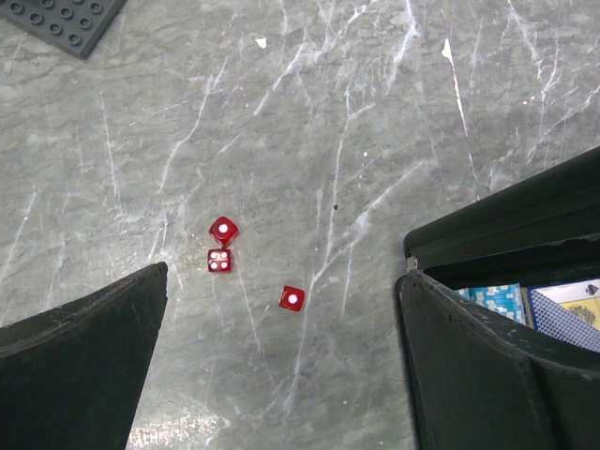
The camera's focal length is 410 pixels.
Query: Which is the far one, the surface at column 127, row 353 or the surface at column 448, row 279? Format: JSON
Result: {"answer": "surface at column 448, row 279"}
Query: Let me know the depth of the surface at column 111, row 170. (in centimetres) Format: JSON
Result: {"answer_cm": 32.5}
Query: Which is further off, the surface at column 117, row 355 or the surface at column 488, row 242? Format: JSON
Result: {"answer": "surface at column 488, row 242"}
Query: Tell me the distance between the surface at column 117, row 355 and the surface at column 448, row 279. (in centimetres) Format: JSON
Result: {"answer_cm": 25.8}
Query: How far apart are the surface at column 127, row 353 and the surface at column 372, row 120 in real space, point to point? (in centimetres) Format: JSON
Result: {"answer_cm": 30.4}
